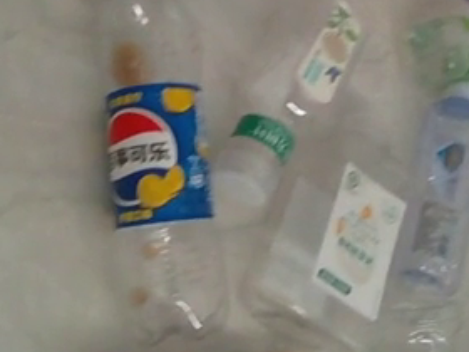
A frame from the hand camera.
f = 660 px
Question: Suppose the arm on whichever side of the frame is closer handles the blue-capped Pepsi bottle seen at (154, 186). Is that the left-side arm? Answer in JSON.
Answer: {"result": "yes"}

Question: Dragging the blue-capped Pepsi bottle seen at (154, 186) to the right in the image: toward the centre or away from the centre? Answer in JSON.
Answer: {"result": "toward the centre"}

